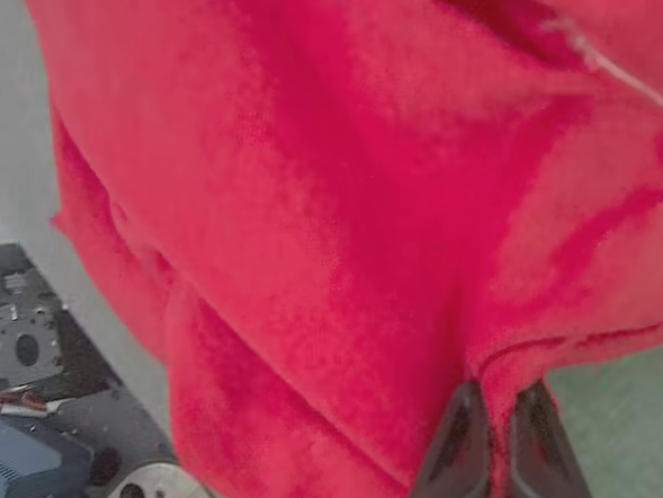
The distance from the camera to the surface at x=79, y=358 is 519 millimeters.
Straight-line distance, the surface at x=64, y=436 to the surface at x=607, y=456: 506 millimeters.
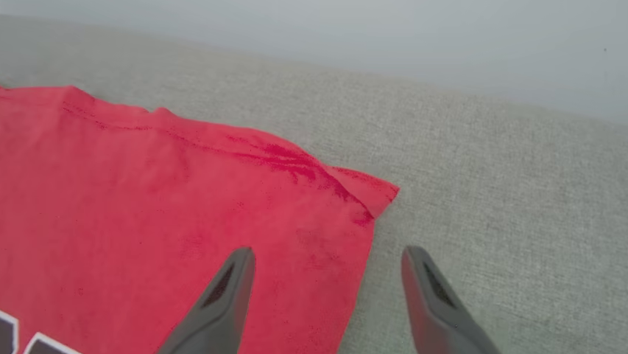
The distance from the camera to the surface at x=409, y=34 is 379 millimeters.
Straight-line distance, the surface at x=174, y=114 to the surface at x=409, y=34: 247 millimeters.
